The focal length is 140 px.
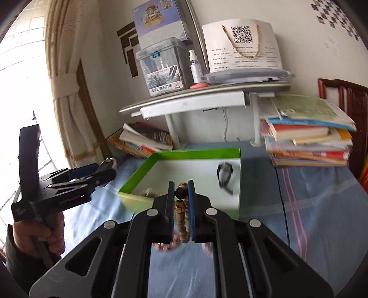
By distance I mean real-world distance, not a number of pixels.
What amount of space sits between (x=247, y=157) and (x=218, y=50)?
1.147 ft

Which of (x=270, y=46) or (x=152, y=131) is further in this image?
(x=152, y=131)

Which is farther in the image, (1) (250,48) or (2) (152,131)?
(2) (152,131)

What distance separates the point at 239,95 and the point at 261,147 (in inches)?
11.86

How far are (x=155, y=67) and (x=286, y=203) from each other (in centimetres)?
52.9

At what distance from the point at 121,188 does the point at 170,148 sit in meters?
0.279

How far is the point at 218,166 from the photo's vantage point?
1.278ft

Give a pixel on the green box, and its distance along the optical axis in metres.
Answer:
[193, 152], 0.413 metres

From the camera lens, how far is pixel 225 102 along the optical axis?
26.0 centimetres

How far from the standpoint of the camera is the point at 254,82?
0.791ft

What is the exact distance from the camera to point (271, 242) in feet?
0.145

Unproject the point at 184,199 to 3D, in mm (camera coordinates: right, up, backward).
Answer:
(2, -44, -117)

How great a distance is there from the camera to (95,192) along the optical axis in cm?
44.4

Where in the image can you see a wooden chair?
(345, 96)

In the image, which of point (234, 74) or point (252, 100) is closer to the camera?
point (234, 74)

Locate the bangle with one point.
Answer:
[108, 162]

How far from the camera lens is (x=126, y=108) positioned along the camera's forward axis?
36.9cm

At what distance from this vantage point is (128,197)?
11.47 inches

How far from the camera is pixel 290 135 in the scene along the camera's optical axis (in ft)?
0.869

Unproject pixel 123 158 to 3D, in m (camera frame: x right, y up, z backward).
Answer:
(-0.285, -0.047, -0.649)

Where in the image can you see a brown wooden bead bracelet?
[180,207]

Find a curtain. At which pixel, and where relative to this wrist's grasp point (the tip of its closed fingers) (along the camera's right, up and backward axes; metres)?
(69, 80), offset (-0.428, 0.297, -0.231)
